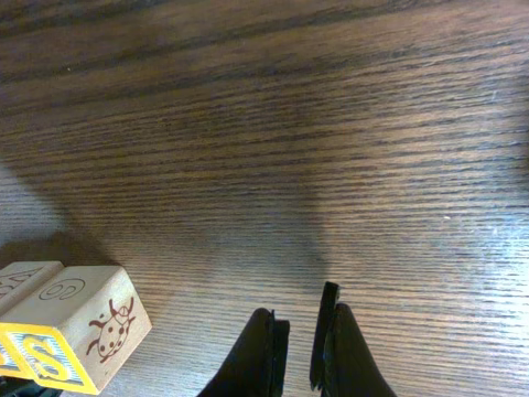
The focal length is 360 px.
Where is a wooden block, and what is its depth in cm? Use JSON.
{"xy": [76, 326], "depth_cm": 11.3}
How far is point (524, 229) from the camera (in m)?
0.083
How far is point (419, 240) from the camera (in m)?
0.093
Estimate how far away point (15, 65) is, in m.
0.106
